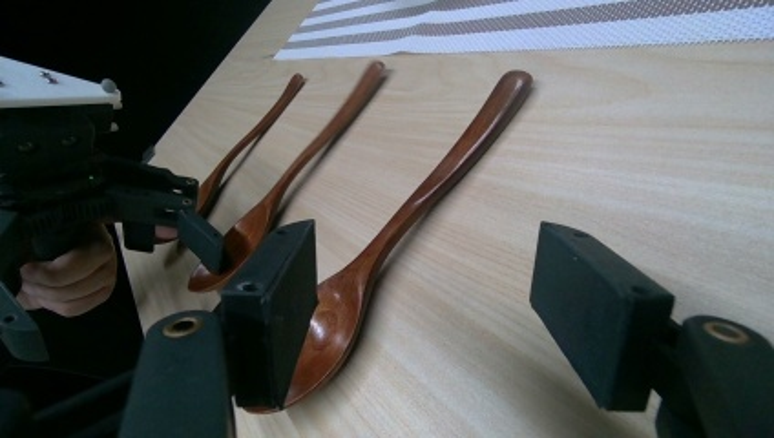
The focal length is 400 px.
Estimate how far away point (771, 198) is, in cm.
10.3
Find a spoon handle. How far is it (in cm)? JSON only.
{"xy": [504, 103], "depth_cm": 17.1}
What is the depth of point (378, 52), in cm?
28.8
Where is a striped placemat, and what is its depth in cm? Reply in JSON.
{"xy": [351, 28], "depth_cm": 34.4}
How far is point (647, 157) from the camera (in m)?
0.128
